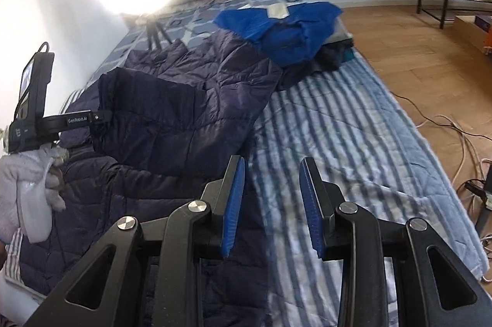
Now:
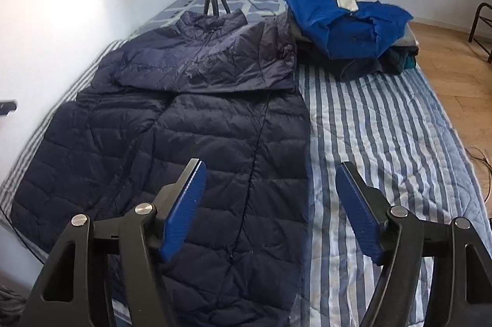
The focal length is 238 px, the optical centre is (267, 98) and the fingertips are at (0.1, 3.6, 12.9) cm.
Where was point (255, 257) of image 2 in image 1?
[225, 266]
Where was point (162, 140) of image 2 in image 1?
[129, 181]
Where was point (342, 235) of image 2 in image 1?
[301, 234]
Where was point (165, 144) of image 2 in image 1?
[132, 184]
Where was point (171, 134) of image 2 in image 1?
[135, 174]
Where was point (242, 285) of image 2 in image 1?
[221, 292]
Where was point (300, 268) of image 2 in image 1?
[267, 270]
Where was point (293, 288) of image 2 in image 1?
[263, 287]
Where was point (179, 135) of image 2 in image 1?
[143, 173]
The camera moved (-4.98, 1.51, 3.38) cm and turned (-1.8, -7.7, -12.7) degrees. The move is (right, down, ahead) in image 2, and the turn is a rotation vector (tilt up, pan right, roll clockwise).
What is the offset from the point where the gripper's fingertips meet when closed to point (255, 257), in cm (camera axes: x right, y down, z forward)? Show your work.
In image 1: (225, 266)
Lens distortion: too large to triangulate
Depth by eye ≈ 21.6 cm
Right of the camera ≈ -1.3 cm
Down from the camera ≈ 17.3 cm
Offset = (right, down, depth) - fingertips = (-1.3, 17.3, 21.6) - (0.1, 3.6, 12.9) = (-1.4, 13.7, 8.7) cm
Between the fingers? no
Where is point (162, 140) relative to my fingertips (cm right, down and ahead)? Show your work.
In image 1: (129, 181)
Lens distortion: too large to triangulate
Depth by eye ≈ 33.6 cm
Right of the camera ≈ -16.2 cm
Down from the camera ≈ 6.6 cm
Offset = (right, down, depth) - fingertips = (-16.2, 6.6, 33.6) - (0.1, 3.6, 12.9) = (-16.3, 3.0, 20.7) cm
Between the fingers? no
